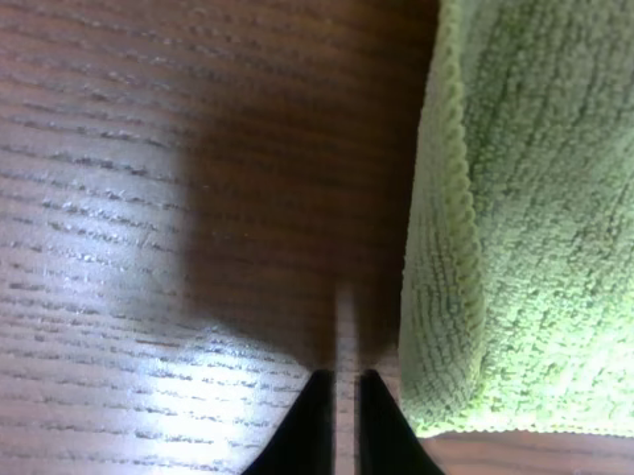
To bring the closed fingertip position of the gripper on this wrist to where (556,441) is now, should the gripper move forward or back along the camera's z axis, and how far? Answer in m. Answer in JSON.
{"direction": "forward", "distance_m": 0.026}

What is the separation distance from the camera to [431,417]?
0.100 metres

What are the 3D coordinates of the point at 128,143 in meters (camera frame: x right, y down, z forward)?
(-0.033, -0.017, 0.078)

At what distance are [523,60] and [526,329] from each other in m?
0.060

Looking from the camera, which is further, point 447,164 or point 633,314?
point 633,314

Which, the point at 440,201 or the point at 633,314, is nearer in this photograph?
the point at 440,201

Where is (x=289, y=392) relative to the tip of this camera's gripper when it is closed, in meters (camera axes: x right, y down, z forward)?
(-0.011, 0.003, 0.007)

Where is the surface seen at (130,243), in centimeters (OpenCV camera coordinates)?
(-3.6, 0.1, 8.5)

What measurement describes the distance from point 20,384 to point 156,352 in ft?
0.093

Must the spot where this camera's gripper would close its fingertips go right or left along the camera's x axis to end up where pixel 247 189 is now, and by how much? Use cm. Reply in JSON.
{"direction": "left", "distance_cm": 1.8}

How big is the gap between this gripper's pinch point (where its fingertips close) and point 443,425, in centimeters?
3.0

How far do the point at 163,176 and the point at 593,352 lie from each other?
108mm

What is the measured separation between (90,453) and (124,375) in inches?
0.93

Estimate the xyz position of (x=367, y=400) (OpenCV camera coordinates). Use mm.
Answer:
(9, 29, 76)

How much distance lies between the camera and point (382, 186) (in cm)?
8.7

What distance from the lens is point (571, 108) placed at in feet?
0.257

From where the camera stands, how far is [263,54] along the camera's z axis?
0.248 feet

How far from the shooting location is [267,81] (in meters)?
0.077

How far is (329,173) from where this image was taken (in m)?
0.085

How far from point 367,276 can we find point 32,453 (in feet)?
0.281

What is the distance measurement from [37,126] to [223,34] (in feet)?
0.117

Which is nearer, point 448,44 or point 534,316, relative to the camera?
point 448,44

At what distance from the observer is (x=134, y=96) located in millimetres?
76

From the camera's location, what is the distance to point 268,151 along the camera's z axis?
82mm

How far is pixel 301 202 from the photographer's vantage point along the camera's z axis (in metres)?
0.086
